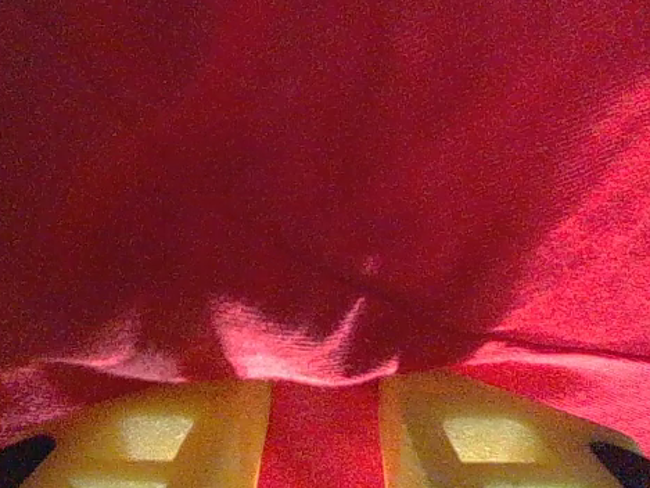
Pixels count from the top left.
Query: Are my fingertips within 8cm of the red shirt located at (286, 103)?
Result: yes
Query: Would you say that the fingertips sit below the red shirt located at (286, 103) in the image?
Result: yes
